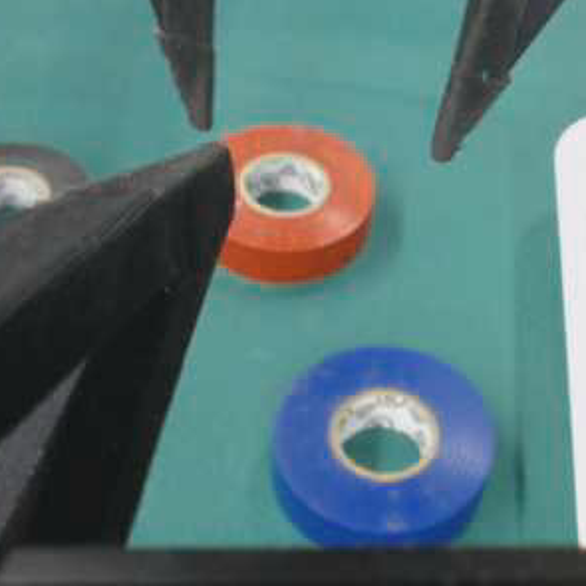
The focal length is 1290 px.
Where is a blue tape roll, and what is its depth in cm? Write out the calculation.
Position in the image: (344, 505)
Endpoints: (273, 446), (493, 446)
Size in the image = 493 − 273 = 220 px
Real size ≈ 7.0 cm
Distance = focal length × real size ÷ size in the image = 1290 × 7.0 ÷ 220 = 41.0 cm
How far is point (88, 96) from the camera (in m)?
0.562
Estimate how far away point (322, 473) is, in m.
0.400
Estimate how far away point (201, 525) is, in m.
0.412
